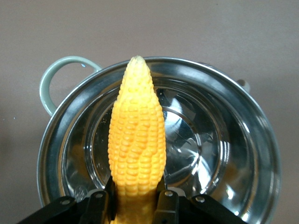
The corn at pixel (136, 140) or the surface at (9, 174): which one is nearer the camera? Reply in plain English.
The corn at pixel (136, 140), by the look of it.
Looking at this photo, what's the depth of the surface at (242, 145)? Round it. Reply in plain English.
That's 21 centimetres.
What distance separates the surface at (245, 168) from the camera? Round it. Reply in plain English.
21 centimetres, roughly.
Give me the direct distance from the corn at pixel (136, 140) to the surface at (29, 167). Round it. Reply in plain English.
Roughly 29 centimetres.
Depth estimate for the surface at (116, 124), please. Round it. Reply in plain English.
Looks like 13 centimetres.
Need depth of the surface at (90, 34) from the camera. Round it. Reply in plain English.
29 centimetres.
